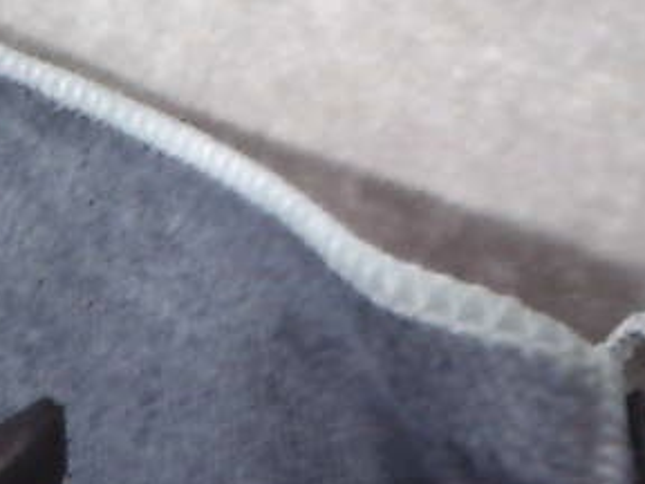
depth at the cloth @ (119, 326) (centimetres): 18
depth at the spot at (634, 236) (centimetres): 14
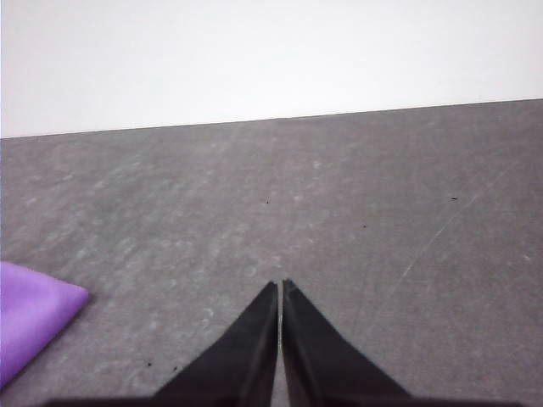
depth at the spot at (515, 14) (centimetres): 59
depth at the cloth @ (34, 318) (centimetres): 35
